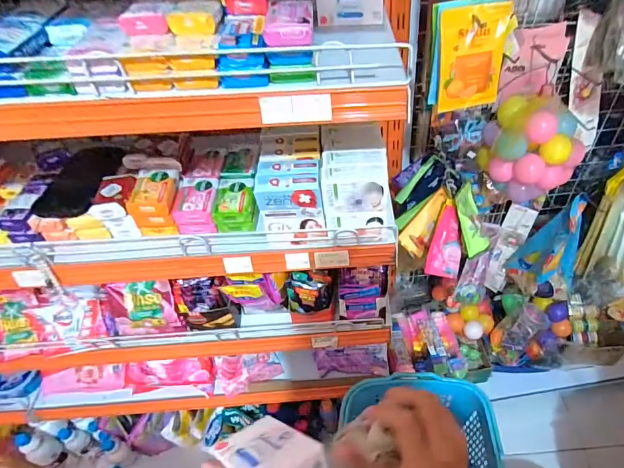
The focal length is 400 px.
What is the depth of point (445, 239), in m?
0.764
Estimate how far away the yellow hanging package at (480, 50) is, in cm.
57.0
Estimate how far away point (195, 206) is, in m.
0.627
